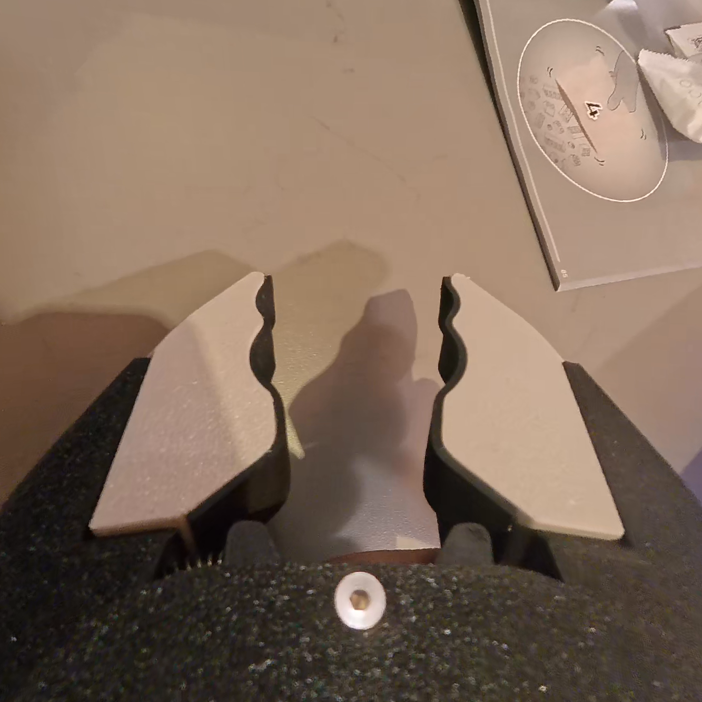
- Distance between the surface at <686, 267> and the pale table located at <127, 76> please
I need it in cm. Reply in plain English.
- Looks like 28.0 cm.
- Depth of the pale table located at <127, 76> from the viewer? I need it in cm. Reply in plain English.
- Around 14.6 cm.
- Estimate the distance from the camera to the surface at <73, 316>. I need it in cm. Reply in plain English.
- Approximately 13.1 cm.
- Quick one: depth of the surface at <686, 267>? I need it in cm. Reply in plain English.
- About 22.3 cm from the camera.
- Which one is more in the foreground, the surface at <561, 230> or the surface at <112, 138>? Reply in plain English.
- Pretty sure it's the surface at <112, 138>.
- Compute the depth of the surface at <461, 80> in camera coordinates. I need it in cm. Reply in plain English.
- I'd estimate 19.6 cm.
